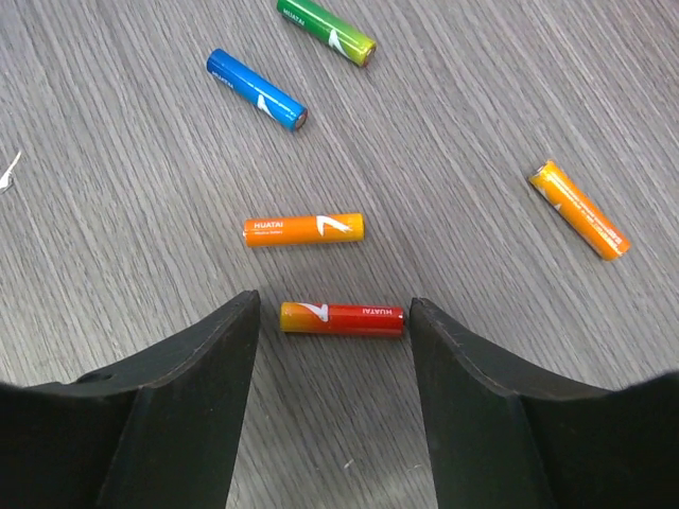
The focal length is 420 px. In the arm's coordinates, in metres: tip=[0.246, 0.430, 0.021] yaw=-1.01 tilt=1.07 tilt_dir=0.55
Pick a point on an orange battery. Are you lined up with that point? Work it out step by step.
Orange battery: at (550, 180)
Going straight down, the gripper lands at: (333, 304)
Gap right in the picture: about 0.080 m
Gap up in the picture: about 0.044 m
Picture right, in the arm's axes = (cos(yaw), sin(yaw)) = (cos(-1.01), sin(-1.01)) = (0.532, -0.847)
Picture up, in the arm's axes = (-sin(yaw), cos(yaw)) = (0.847, 0.532)
Move = gap right * picture right + gap up * picture up = 0.080 * (0.532, -0.847) + 0.044 * (0.847, 0.532) = (0.080, -0.044) m
Goal = tip + move = (0.246, 0.430) + (0.080, -0.044) = (0.326, 0.386) m
Distance to move = sqrt(0.080^2 + (-0.044)^2) = 0.091 m
Lined up (within 0.02 m)? 0.091 >= 0.02, so no
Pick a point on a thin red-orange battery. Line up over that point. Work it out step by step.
Thin red-orange battery: at (302, 318)
Going straight down, the gripper lands at: (333, 304)
Gap right in the picture: about -0.011 m
Gap up in the picture: about -0.006 m
Picture right, in the arm's axes = (cos(yaw), sin(yaw)) = (cos(-1.01), sin(-1.01)) = (0.532, -0.847)
Picture up, in the arm's axes = (-sin(yaw), cos(yaw)) = (0.847, 0.532)
Move = gap right * picture right + gap up * picture up = -0.011 * (0.532, -0.847) + (-0.006) * (0.847, 0.532) = (-0.011, 0.006) m
Goal = tip + move = (0.246, 0.430) + (-0.011, 0.006) = (0.235, 0.436) m
Distance to move = sqrt((-0.011)^2 + 0.006^2) = 0.013 m
Lined up before the move (within 0.02 m)? 0.013 < 0.02, so yes
